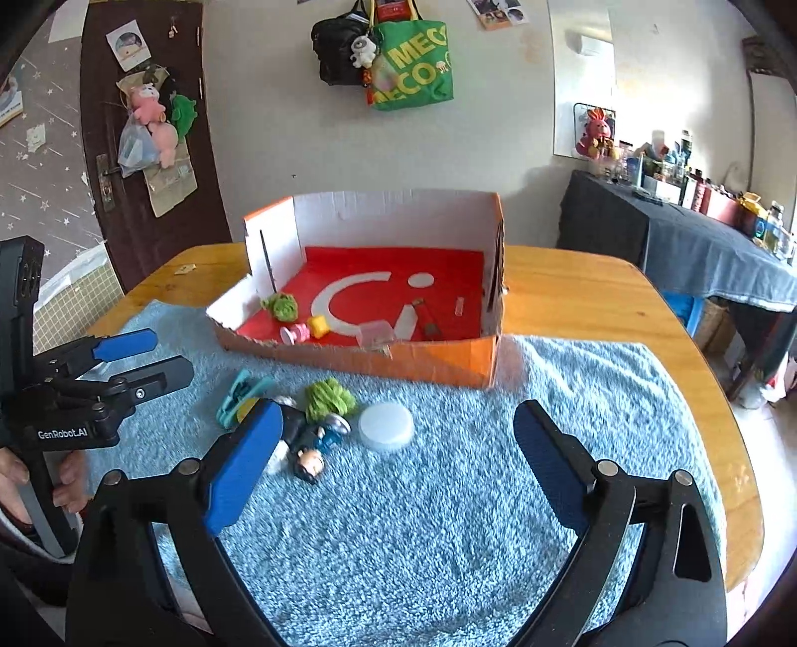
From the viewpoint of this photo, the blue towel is 14.0 cm away.
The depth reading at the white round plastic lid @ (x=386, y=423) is 20.4 cm.
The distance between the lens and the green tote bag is 83.9 cm.
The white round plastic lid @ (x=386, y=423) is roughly 3.7 cm across.
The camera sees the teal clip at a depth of 23.8 cm.
